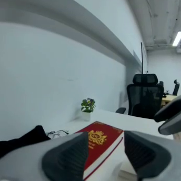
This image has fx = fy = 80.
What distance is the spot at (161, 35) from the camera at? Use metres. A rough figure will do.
1.99 m
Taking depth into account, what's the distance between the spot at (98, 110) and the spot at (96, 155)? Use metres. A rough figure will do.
0.52 m
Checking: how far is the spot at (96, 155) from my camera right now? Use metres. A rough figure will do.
0.19 m
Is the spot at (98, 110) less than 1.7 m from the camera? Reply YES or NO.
YES
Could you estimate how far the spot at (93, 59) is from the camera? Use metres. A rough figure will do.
0.66 m
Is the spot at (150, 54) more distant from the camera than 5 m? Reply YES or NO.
NO
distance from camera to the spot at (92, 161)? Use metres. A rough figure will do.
0.17 m
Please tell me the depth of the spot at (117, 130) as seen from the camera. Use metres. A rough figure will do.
0.31 m
